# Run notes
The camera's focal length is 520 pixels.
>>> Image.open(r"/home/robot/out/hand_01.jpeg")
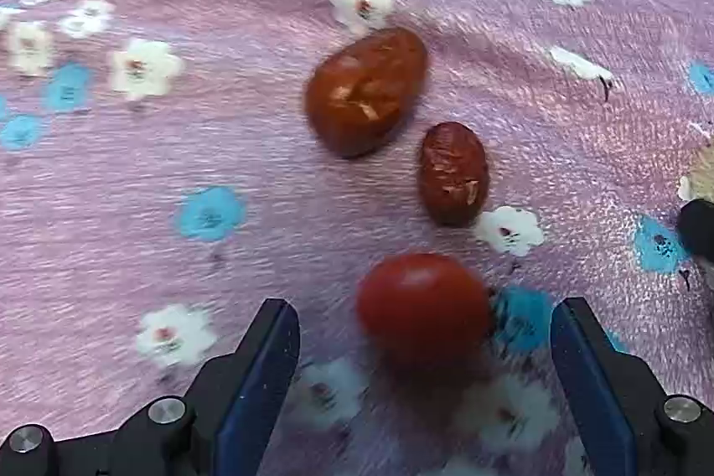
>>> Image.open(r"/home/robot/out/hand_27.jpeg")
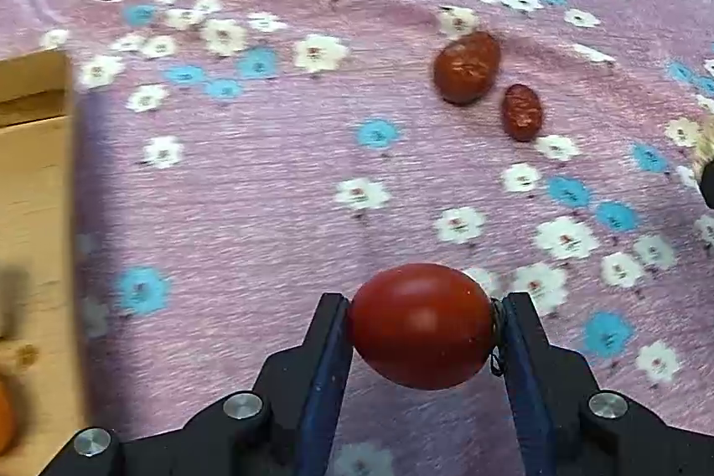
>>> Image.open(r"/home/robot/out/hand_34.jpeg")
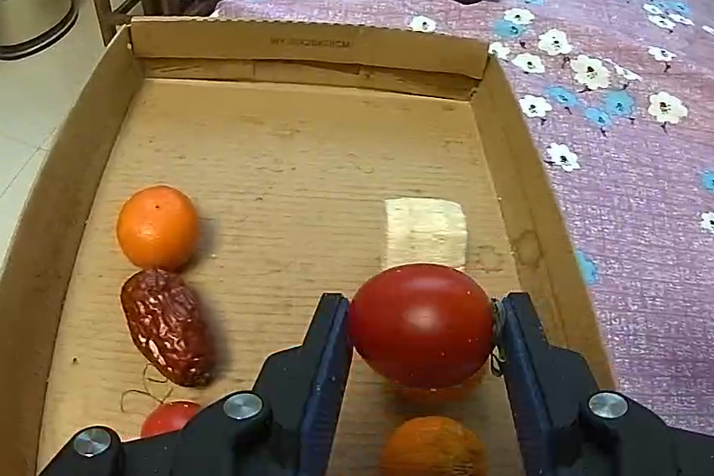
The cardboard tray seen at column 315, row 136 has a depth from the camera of 25.3 centimeters.
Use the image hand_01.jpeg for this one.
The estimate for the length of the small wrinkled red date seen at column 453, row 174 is 3.2 centimeters.
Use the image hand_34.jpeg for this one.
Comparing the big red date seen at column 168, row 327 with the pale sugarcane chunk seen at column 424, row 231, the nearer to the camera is the big red date.
